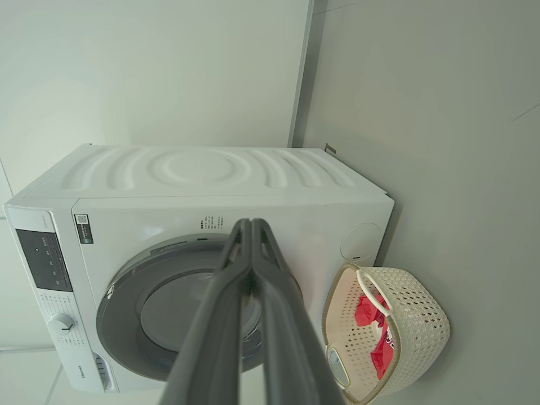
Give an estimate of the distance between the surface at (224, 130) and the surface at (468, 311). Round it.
approximately 96 centimeters
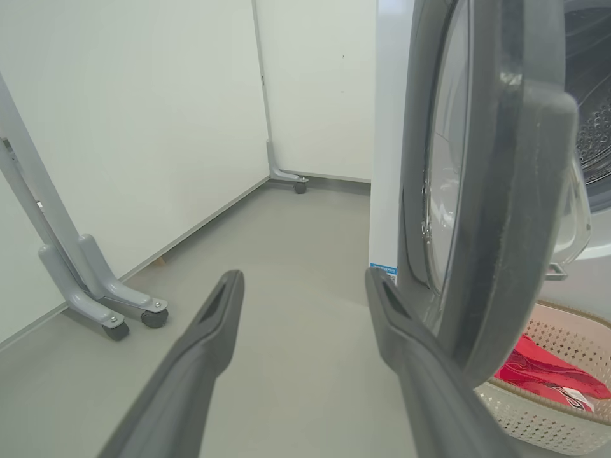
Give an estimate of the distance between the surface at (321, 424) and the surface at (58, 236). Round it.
approximately 73 centimeters
